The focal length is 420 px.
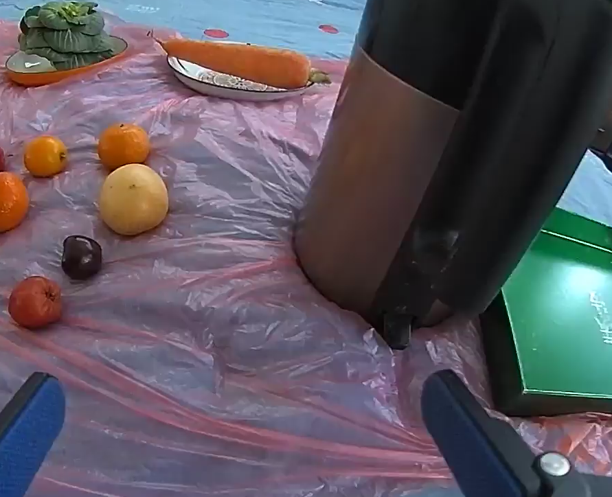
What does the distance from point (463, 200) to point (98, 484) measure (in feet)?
0.744

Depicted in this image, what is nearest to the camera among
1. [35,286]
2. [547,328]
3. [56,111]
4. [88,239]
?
[35,286]

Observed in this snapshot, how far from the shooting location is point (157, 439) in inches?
7.32

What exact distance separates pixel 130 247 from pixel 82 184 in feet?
0.273

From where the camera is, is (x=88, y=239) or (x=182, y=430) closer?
(x=182, y=430)

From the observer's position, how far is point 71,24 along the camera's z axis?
42.0cm

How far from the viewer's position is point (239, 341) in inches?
9.33

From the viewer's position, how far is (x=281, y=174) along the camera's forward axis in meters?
0.357

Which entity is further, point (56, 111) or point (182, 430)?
point (56, 111)

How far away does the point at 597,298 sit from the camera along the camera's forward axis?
0.346m

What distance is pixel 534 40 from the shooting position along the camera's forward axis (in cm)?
12.4

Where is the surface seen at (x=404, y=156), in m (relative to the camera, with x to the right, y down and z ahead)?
(0.051, -0.047, 0.211)

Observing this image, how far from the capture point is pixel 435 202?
0.695 feet

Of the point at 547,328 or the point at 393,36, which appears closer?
the point at 393,36

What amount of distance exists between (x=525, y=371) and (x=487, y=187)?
18.5 centimetres

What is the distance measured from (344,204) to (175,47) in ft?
1.194

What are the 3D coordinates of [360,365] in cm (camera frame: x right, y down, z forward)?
(3.3, 6.8, 24.1)

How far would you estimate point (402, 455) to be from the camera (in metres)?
0.205

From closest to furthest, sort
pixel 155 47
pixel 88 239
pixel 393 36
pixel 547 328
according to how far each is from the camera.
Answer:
pixel 393 36
pixel 88 239
pixel 547 328
pixel 155 47

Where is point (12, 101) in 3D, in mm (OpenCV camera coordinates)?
(-322, -169, 369)

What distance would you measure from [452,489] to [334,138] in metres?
0.217

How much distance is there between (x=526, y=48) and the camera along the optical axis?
0.439ft

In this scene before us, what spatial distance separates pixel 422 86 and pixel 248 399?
18.0 cm
